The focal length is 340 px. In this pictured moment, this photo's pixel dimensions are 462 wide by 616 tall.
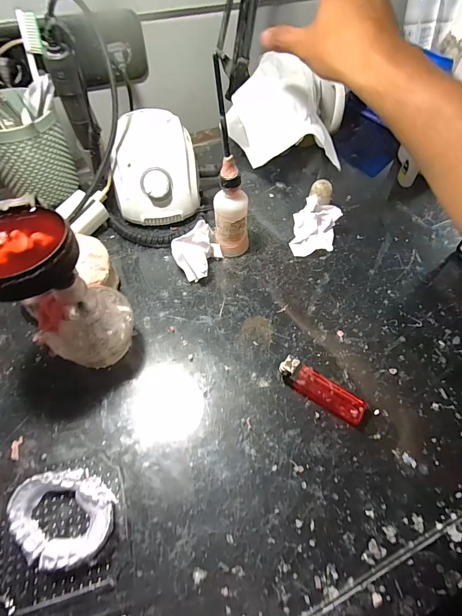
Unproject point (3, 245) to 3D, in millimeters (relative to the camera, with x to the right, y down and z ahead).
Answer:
(-157, -43, 236)

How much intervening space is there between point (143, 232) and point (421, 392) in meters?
0.355

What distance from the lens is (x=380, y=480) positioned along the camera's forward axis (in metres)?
0.280

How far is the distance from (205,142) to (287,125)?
170 millimetres

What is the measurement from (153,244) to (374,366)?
284mm

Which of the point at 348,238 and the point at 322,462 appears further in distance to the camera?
the point at 348,238

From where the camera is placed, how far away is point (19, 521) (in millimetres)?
248

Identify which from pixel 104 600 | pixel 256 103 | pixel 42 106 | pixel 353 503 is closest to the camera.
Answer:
pixel 104 600

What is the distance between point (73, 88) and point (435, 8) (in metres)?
0.589

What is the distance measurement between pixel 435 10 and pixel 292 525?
0.763 m

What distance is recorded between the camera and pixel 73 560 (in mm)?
234

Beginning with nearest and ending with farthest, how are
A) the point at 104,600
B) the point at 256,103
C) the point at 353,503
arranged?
the point at 104,600, the point at 353,503, the point at 256,103

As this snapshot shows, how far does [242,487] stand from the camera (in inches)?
10.85

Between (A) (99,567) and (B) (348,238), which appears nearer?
(A) (99,567)

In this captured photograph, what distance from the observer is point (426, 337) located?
14.09 inches

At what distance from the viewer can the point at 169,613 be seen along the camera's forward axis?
231mm

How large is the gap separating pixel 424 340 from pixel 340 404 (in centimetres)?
12.7

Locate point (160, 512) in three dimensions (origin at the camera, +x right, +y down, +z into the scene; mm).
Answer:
(-54, 157, 264)

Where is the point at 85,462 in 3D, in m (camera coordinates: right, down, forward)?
(-0.119, 0.126, 0.281)

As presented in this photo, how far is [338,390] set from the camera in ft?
1.016

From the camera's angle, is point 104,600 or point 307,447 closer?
point 104,600

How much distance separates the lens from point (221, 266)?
40.6cm

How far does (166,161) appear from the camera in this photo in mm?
407
